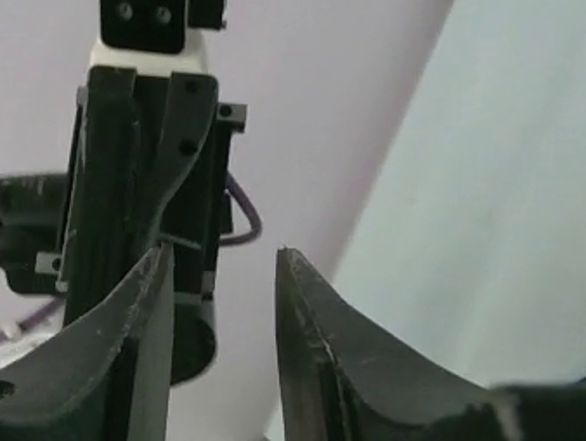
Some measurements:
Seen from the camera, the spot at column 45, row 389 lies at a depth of 3.0 in.
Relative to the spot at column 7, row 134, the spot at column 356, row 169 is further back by 6.9 in.
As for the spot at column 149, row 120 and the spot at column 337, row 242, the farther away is the spot at column 337, row 242.
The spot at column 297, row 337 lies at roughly 3.9 in from the camera.
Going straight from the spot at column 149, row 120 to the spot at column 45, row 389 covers 9.3 in.
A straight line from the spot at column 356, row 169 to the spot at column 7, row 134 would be 17.9 in long.
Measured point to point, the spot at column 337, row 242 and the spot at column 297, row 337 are 32.8 in apart.
